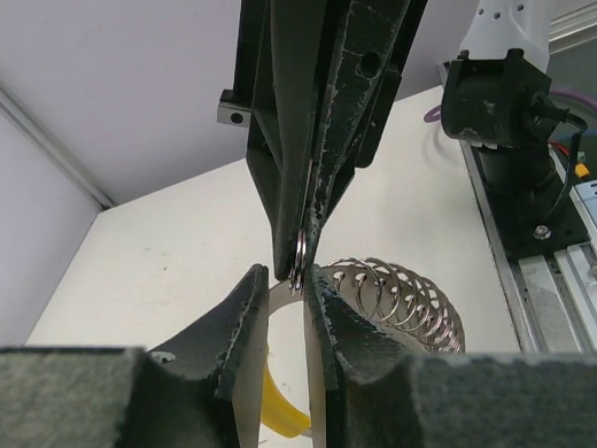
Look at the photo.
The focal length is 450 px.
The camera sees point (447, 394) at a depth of 3.3 centimeters.
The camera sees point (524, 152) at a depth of 42.4 centimeters.
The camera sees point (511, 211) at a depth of 45.2 centimeters.
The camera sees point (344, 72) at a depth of 16.0 centimeters.
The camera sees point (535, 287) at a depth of 39.9 centimeters.
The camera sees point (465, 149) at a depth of 54.9 centimeters.
